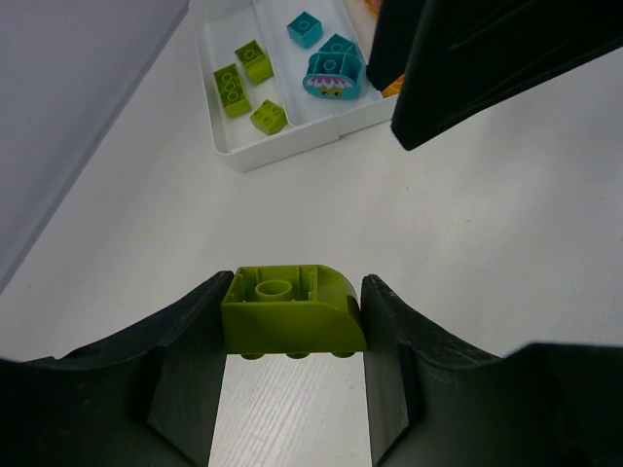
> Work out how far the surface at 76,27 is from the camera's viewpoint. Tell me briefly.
The z-distance from the camera to the surface at 76,27 is 45.7 centimeters.
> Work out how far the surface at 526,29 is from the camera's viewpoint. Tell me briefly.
The z-distance from the camera to the surface at 526,29 is 11.5 centimeters.
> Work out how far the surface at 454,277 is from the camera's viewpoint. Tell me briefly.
The z-distance from the camera to the surface at 454,277 is 35.8 centimeters.
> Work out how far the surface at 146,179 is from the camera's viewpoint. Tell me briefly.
The z-distance from the camera to the surface at 146,179 is 47.5 centimeters.
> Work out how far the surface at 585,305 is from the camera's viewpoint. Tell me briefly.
The z-distance from the camera to the surface at 585,305 is 32.6 centimeters.
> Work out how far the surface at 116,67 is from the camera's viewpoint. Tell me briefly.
The z-distance from the camera to the surface at 116,67 is 52.2 centimeters.
